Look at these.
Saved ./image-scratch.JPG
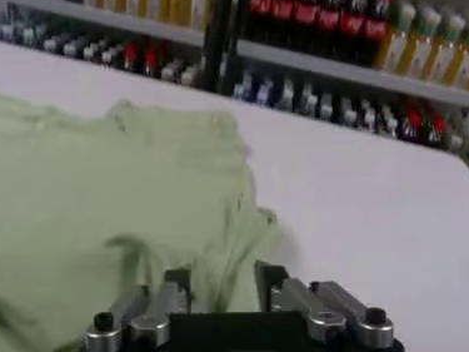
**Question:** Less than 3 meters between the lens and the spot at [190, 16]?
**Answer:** Yes.

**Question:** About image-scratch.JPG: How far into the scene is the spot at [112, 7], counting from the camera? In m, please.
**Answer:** 1.34 meters.

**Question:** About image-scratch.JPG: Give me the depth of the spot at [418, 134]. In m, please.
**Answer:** 1.38 meters.

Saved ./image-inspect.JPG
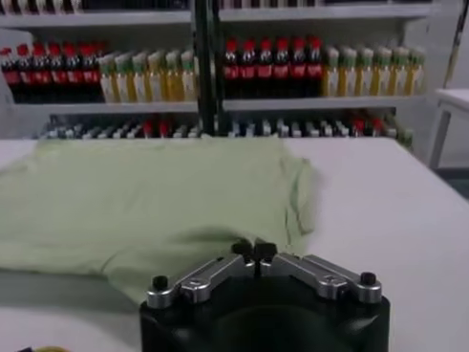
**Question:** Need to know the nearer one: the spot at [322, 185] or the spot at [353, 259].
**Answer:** The spot at [353, 259].

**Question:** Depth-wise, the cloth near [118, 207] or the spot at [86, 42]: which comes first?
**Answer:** The cloth near [118, 207].

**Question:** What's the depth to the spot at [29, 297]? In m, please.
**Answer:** 0.31 meters.

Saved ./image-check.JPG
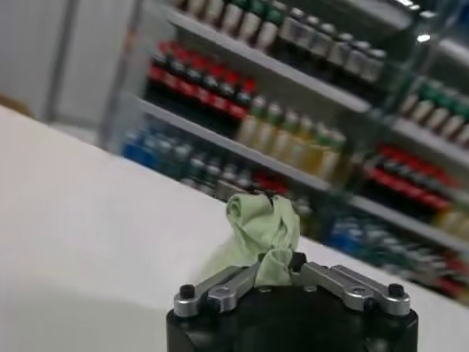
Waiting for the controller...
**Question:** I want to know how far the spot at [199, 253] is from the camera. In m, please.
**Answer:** 0.46 meters.

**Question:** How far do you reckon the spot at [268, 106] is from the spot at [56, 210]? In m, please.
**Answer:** 1.01 meters.

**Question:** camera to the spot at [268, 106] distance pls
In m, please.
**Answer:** 1.31 meters.

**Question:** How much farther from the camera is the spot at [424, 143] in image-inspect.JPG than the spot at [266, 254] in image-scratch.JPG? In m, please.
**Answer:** 1.09 meters.

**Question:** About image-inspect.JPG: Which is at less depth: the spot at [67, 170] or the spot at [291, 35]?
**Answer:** The spot at [67, 170].

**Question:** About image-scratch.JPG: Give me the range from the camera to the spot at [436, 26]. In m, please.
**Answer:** 1.25 meters.

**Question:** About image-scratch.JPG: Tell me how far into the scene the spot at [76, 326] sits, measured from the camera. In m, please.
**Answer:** 0.27 meters.

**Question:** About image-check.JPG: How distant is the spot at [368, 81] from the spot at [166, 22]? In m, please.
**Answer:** 0.98 meters.

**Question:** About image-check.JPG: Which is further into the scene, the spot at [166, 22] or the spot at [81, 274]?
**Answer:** The spot at [166, 22].

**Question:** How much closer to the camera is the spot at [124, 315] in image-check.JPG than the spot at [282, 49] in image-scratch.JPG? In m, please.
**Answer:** 0.97 meters.

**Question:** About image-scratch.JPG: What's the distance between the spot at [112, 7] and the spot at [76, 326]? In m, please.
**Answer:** 1.29 meters.

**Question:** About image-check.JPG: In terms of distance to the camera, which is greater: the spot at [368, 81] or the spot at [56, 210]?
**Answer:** The spot at [368, 81].

